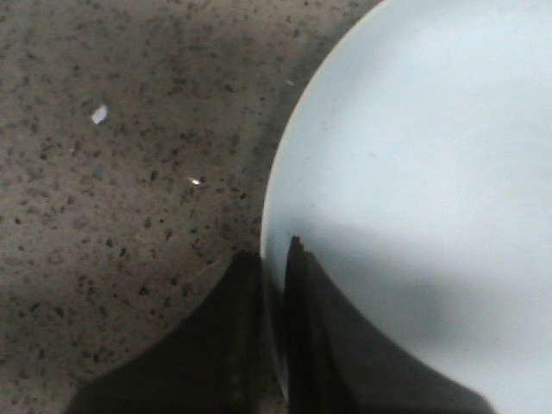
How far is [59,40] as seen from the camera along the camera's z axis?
13.1cm

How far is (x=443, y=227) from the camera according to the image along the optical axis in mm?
146

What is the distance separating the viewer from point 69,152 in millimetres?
128

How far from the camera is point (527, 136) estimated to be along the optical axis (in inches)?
5.95

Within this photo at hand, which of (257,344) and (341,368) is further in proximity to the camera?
(257,344)

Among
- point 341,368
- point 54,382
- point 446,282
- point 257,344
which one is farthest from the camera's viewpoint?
point 446,282

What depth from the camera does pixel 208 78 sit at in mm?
135

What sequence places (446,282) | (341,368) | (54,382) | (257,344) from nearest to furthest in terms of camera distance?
(341,368)
(257,344)
(54,382)
(446,282)

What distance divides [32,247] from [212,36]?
8.4cm

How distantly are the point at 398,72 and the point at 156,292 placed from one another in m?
0.106

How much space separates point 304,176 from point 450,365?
7.9 centimetres

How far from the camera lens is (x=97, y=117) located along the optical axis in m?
0.130

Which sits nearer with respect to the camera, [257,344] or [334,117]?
[257,344]

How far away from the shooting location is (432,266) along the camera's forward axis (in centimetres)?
14.4

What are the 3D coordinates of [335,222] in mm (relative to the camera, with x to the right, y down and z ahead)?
(20, 12, 141)

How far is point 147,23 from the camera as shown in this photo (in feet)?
0.443

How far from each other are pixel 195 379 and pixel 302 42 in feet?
0.365

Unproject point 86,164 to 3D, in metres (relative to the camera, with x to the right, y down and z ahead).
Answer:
(-0.057, -0.007, 0.128)

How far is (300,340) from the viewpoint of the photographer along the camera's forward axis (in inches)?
3.87

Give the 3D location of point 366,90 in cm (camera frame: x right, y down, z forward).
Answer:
(3.0, -3.3, 14.3)

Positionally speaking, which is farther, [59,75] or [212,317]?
[59,75]

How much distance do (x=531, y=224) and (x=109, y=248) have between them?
13.9 cm

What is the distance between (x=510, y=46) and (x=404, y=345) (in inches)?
4.31
